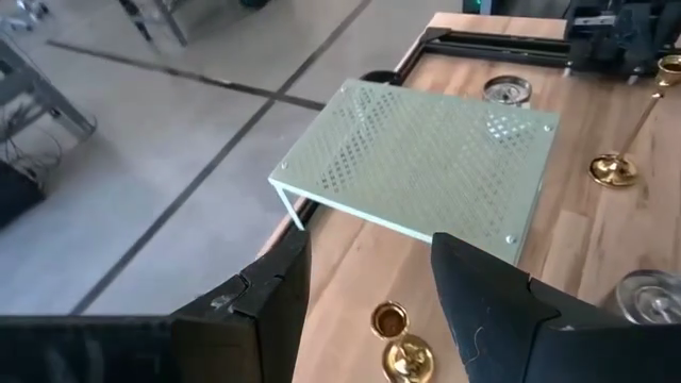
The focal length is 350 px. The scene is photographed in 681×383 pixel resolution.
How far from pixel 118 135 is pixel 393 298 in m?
2.602

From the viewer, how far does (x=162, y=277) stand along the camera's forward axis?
1.620 meters

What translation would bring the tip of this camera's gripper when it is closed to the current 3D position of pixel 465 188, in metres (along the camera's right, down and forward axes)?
(0.133, -0.025, 0.291)

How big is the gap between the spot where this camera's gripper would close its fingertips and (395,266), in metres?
0.429

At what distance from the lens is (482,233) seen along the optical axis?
1.190 feet

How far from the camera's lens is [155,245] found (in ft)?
5.721

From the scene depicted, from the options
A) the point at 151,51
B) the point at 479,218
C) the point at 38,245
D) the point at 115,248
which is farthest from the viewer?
the point at 151,51

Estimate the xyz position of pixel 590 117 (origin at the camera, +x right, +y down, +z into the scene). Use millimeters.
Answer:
(445, -138, 613)

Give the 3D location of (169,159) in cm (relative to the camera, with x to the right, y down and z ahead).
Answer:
(-107.9, -22.0, 214.1)

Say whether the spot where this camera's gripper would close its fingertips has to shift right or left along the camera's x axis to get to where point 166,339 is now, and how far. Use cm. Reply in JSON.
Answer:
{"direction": "left", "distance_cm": 2.8}

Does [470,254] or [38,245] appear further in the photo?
[38,245]

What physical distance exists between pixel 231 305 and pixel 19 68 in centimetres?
318.0

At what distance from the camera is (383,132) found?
1.584ft

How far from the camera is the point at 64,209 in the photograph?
207.9cm

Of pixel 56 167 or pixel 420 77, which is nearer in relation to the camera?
pixel 420 77

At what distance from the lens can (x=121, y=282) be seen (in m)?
1.661

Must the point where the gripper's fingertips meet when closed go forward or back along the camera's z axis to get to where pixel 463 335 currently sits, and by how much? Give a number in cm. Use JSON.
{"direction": "back", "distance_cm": 2.3}

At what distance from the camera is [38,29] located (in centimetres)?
382.1

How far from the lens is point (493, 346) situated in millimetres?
73

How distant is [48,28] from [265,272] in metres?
5.273

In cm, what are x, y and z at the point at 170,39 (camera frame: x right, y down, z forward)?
(-158.4, -142.4, 315.1)

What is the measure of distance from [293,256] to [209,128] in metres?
2.368

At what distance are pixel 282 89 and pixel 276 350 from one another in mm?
2419

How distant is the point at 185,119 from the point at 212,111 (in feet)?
0.640

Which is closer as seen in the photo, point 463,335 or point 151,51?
point 463,335

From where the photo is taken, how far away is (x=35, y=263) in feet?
6.132

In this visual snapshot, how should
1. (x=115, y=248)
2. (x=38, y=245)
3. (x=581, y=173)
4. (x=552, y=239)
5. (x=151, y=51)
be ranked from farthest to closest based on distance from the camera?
(x=151, y=51) > (x=38, y=245) > (x=115, y=248) > (x=581, y=173) > (x=552, y=239)
